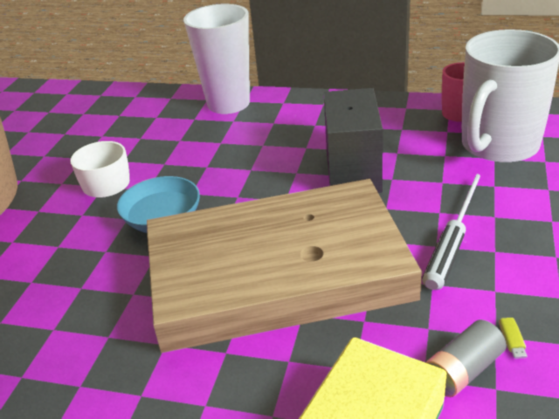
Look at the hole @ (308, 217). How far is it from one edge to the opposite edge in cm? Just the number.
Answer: 0.9
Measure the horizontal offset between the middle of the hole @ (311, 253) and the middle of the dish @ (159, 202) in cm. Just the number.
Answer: 16.4
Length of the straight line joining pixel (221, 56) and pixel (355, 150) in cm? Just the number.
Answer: 20.1
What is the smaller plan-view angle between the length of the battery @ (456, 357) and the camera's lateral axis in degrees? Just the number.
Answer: 41
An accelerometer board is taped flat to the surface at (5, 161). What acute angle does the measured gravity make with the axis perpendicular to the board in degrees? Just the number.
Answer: 86
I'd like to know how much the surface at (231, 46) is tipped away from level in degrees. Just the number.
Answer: 84
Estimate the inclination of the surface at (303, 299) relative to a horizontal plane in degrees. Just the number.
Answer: 89
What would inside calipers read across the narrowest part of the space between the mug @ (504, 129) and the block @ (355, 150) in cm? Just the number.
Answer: 7.3
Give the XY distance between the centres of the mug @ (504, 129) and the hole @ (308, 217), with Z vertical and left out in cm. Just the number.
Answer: 23.1
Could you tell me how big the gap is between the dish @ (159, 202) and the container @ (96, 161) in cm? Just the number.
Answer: 2.3
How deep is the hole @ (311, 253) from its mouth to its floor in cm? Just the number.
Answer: 0.7
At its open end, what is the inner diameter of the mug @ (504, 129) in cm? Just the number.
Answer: 7.5
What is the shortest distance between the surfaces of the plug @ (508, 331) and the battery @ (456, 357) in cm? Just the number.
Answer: 0.8
